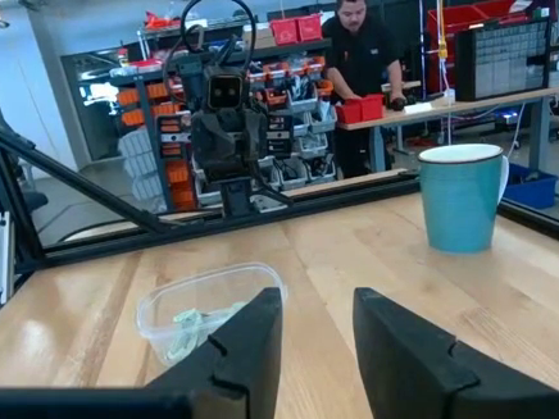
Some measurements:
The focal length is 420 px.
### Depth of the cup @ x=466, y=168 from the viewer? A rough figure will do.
466 mm

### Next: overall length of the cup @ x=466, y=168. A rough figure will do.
130 mm

